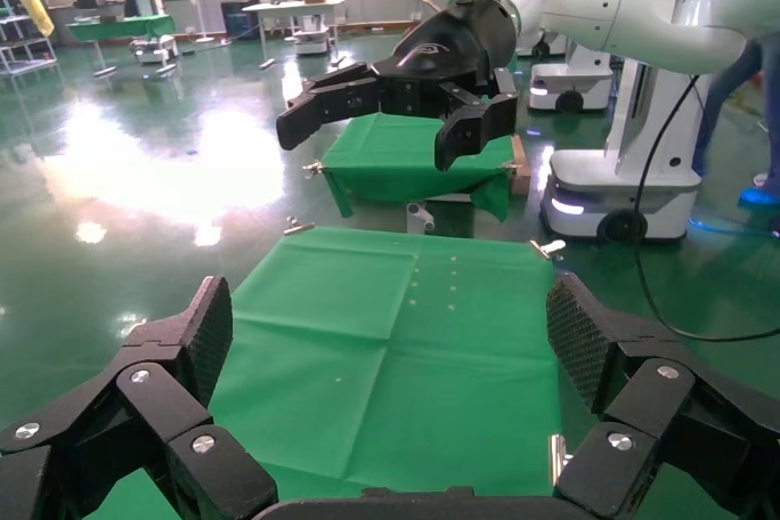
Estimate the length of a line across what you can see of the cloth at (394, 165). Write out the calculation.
Real size ≈ 51.0 cm
Endpoints: (324, 164), (507, 169)
Size in the image = √((507 - 324)² + (169 - 164)²) = 183 px
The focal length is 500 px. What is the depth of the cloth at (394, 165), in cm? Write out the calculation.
Depth = focal length × real size / size in the image = 500 × 51.0 / 183 = 139.3 cm
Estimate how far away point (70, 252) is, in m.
2.204
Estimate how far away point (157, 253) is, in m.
2.192
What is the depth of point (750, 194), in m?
2.228
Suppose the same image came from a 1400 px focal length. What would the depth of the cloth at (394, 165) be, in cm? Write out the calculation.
Depth = focal length × real size / size in the image = 1400 × 51.0 / 183 = 390.2 cm
